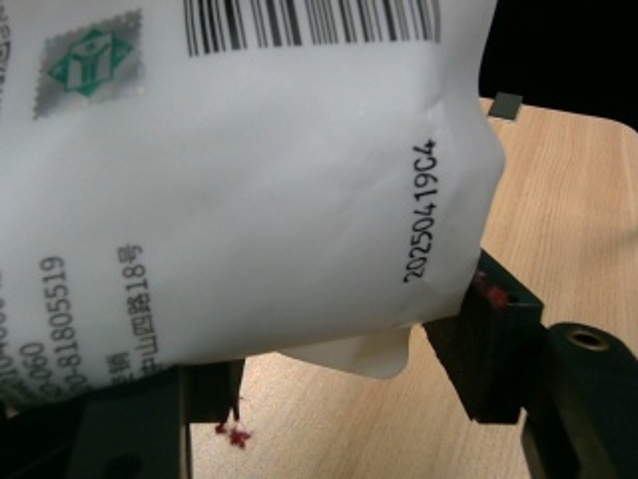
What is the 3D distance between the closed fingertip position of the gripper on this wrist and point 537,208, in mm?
196

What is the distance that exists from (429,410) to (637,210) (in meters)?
0.190

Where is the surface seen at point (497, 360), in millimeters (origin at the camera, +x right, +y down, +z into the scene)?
(30, 20, 73)

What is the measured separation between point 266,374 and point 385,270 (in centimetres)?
12.7

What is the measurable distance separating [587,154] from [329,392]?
0.835ft

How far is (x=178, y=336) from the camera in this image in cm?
5.9

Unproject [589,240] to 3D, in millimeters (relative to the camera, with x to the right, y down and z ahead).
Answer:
(146, 1, 242)

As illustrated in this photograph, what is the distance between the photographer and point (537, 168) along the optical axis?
0.965ft

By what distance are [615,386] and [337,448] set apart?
0.115 meters

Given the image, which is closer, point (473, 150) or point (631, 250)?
point (473, 150)

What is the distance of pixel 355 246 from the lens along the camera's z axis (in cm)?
6.2

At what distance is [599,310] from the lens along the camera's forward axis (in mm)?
206

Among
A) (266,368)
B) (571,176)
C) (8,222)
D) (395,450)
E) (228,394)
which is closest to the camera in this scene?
(8,222)

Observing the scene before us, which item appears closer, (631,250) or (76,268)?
(76,268)

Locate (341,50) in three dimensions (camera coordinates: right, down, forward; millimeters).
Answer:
(3, -25, 58)

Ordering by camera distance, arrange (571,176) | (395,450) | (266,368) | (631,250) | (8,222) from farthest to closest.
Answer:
(571,176), (631,250), (266,368), (395,450), (8,222)

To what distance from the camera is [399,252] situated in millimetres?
65

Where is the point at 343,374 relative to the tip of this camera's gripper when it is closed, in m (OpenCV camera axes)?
(0.007, 0.047, 0.064)

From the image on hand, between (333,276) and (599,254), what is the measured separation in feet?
0.737

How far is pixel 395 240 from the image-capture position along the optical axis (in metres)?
0.063

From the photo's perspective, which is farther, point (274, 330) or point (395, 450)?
point (395, 450)

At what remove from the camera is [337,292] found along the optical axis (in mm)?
64

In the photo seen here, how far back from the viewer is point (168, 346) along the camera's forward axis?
5.9 cm

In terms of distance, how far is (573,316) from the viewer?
0.666ft

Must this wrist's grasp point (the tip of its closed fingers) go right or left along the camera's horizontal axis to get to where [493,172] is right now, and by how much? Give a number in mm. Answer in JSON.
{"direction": "right", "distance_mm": 24}

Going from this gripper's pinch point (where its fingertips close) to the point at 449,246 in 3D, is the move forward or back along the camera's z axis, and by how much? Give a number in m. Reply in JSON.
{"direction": "back", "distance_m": 0.045}

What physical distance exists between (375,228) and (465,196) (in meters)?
0.016
